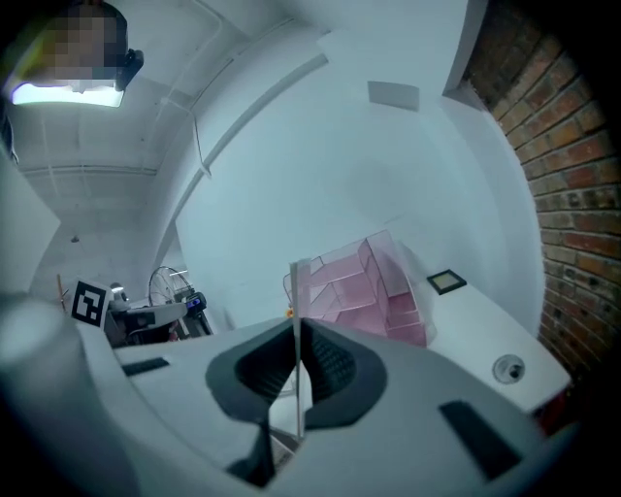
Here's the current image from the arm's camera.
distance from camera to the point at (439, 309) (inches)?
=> ~13.2 inches
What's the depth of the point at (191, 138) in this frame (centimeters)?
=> ~104.0 centimeters
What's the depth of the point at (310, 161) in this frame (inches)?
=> ~26.1 inches
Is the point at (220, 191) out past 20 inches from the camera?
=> yes
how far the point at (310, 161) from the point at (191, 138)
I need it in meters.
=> ~1.439 meters
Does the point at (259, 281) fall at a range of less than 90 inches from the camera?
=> yes
